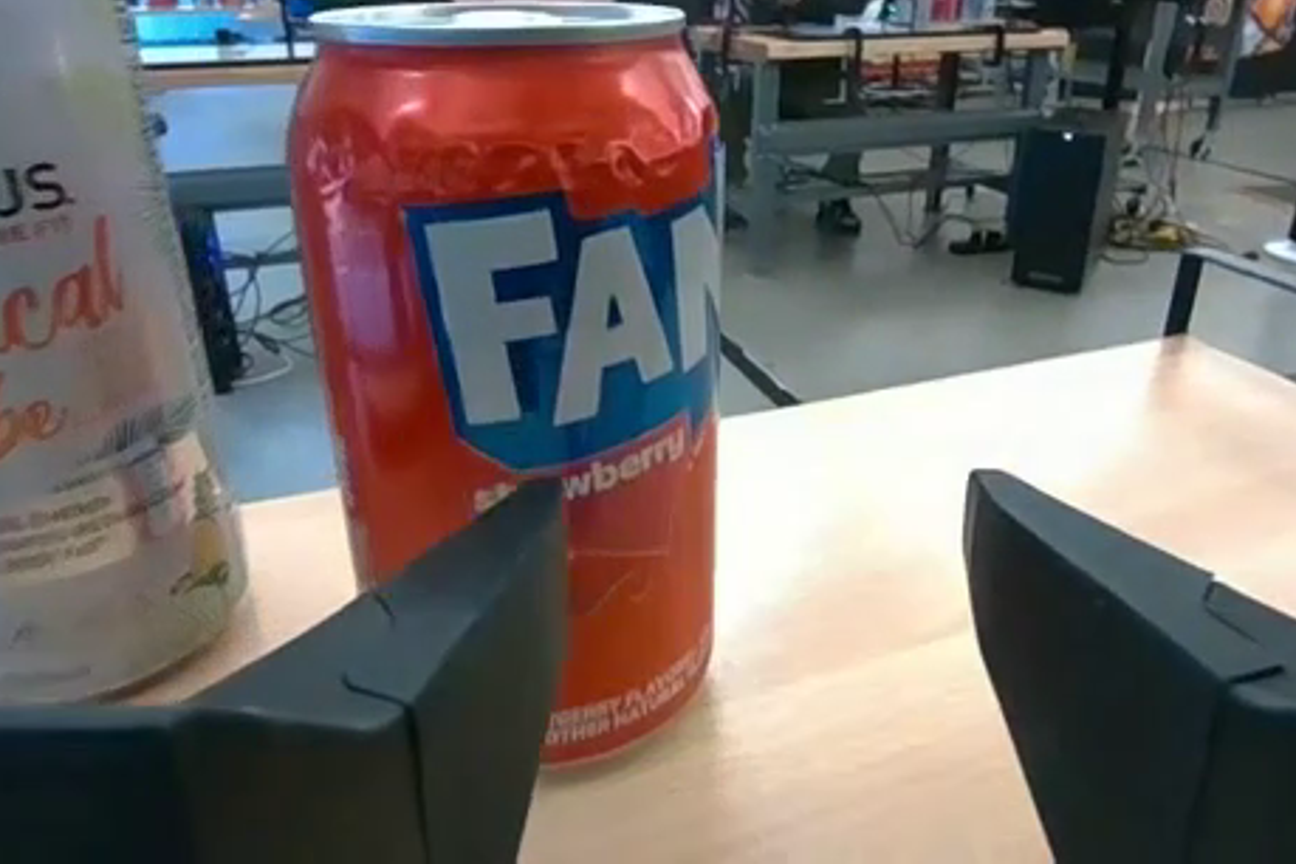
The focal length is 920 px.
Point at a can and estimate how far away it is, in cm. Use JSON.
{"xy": [501, 120], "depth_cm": 11.7}
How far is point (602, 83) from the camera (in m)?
0.122
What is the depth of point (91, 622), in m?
0.166
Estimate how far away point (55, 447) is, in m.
0.153
